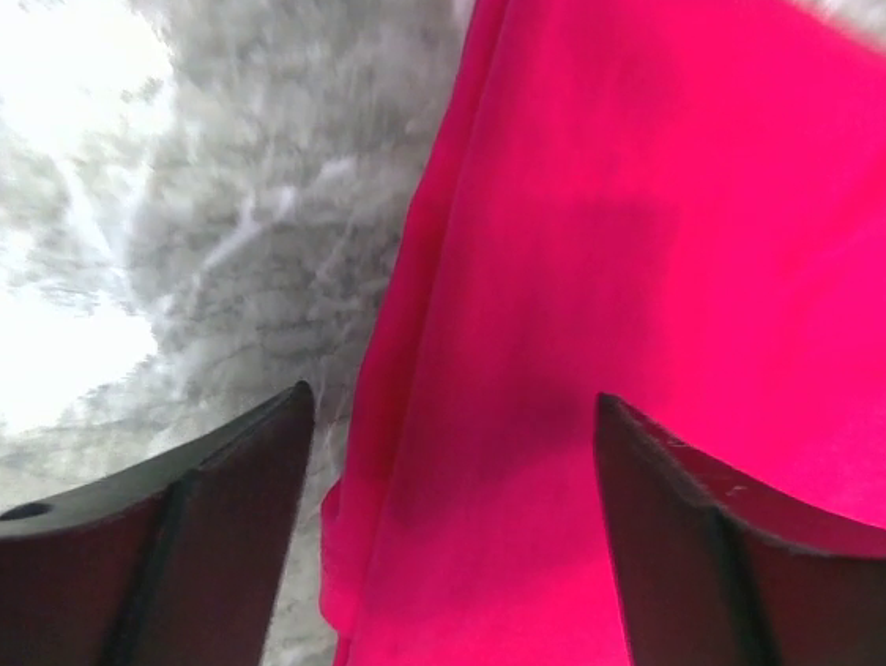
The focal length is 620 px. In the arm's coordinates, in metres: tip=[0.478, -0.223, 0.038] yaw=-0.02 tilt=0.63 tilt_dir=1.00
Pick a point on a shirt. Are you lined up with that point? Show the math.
Shirt: at (684, 262)
Going straight down, the gripper lands at: (451, 403)
Offset right in the picture: about 0.065 m
Offset up in the picture: about 0.029 m
Picture right, in the arm's axes = (cos(yaw), sin(yaw)) = (cos(-0.02), sin(-0.02)) = (1.000, -0.020)
Picture up, in the arm's axes = (-sin(yaw), cos(yaw)) = (0.020, 1.000)
Move = offset right * picture right + offset up * picture up = 0.065 * (1.000, -0.020) + 0.029 * (0.020, 1.000) = (0.066, 0.028) m
New position = tip + move = (0.478, -0.223) + (0.066, 0.028) = (0.544, -0.195) m
Distance to move = sqrt(0.066^2 + 0.028^2) = 0.072 m
Lined up (within 0.02 m)? 0.072 >= 0.02, so no
